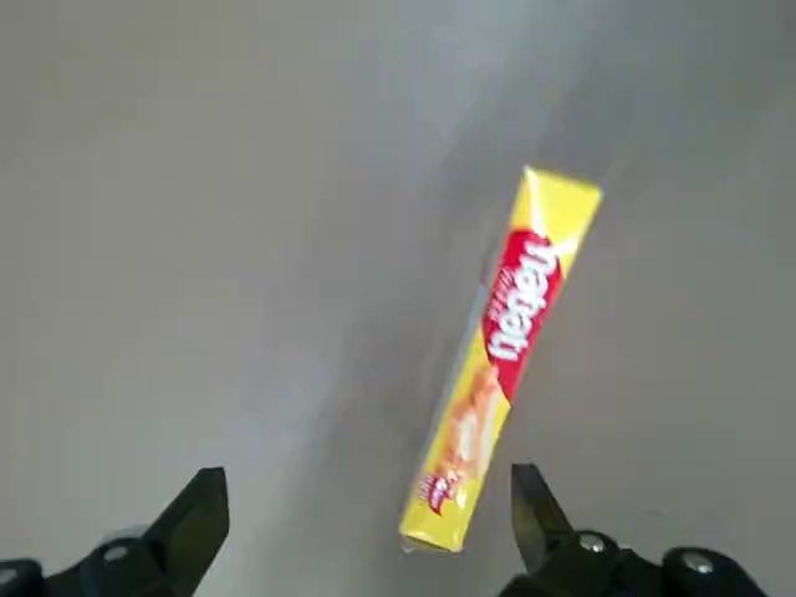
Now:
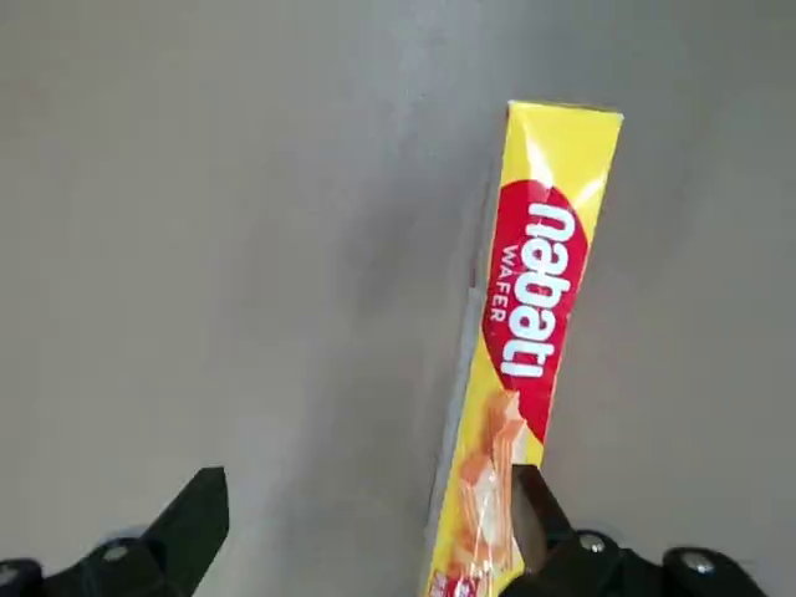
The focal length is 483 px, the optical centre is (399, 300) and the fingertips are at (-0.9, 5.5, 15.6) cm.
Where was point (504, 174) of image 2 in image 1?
[513, 219]
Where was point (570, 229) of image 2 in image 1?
[551, 266]
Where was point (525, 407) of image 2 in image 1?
[502, 378]
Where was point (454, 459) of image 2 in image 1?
[448, 404]
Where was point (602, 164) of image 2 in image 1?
[579, 226]
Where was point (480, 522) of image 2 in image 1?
[460, 446]
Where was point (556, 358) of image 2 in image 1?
[528, 350]
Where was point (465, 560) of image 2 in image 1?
[447, 467]
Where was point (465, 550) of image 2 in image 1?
[447, 461]
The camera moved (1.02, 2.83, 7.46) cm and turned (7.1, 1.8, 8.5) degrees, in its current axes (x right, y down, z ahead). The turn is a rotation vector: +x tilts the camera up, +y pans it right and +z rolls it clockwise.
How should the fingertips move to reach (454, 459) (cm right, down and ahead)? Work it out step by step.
Same point in image 1: (448, 404)
Lens distortion: small
With the camera's turn undone = (448, 404) rotated by (-7.1, -1.8, -8.5) degrees = (454, 460)
Disparity in y = 460 − 459 = 1 px, too small to triangulate
Depth ≈ 16.0 cm
Right of the camera = (x − centre x) × depth ÷ focal length = (454 − 399) × 16.0 ÷ 483 = 1.8 cm
Down from the camera = (y − centre y) × depth ÷ focal length = (459 − 300) × 16.0 ÷ 483 = 5.3 cm
From the fingertips = (right, down, depth) − fingertips = (1.8, 5.3, 16.0) − (-0.9, 5.5, 15.6) = (2.7, -0.2, 0.4) cm
If I closed now, would that point be between the fingertips? maybe
